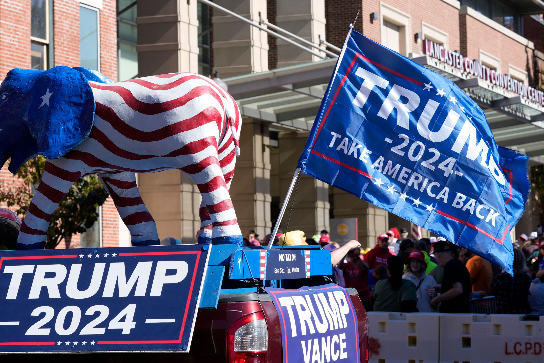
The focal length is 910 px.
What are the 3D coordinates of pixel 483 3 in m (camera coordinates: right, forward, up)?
(9.95, 43.01, 8.37)

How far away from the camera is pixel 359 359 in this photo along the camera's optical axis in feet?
18.8

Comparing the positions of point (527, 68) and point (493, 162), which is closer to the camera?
point (493, 162)

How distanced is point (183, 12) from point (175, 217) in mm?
5492

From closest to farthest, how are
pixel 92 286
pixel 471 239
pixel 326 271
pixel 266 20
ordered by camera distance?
pixel 92 286 → pixel 326 271 → pixel 471 239 → pixel 266 20

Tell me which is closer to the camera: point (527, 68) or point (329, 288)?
point (329, 288)

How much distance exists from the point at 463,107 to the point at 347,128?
3.34 feet

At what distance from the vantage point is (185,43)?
2433 cm

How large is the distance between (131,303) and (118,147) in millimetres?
1545

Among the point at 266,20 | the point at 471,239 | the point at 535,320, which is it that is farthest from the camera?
the point at 266,20

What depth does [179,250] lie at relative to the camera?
15.8ft

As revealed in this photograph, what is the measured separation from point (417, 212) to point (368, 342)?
2.30 metres

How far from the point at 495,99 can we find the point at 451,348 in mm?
16707

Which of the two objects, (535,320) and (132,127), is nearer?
(132,127)

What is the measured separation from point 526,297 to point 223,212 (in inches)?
225

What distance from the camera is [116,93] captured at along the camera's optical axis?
6.04 metres

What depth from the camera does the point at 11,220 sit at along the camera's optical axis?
21.1ft

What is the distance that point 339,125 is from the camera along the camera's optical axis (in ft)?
24.5

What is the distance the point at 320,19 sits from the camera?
29290 millimetres

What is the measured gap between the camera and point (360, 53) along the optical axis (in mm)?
7668

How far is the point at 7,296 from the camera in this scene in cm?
495

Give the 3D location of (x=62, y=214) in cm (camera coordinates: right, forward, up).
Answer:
(-355, 1538, -56)

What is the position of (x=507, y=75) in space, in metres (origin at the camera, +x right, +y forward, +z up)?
(8.72, 33.80, 3.94)
